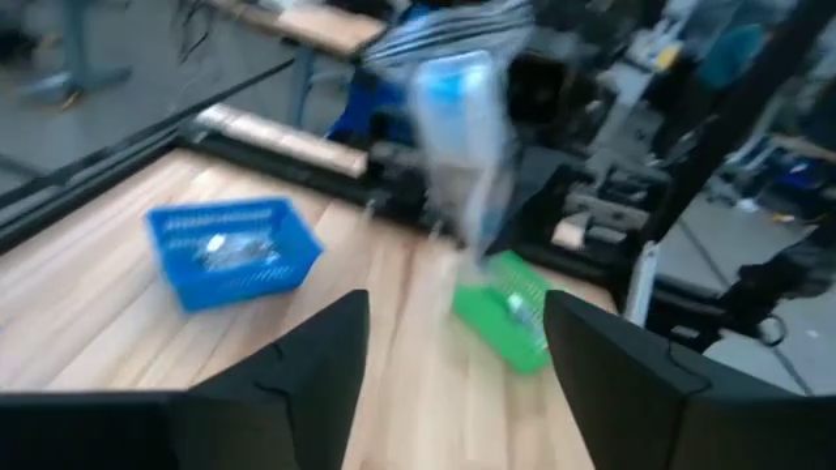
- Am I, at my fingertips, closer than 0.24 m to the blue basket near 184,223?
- no
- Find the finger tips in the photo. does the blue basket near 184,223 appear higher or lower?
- higher
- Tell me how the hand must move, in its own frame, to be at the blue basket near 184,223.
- left by 0.271 m, down by 0.087 m, forward by 0.342 m
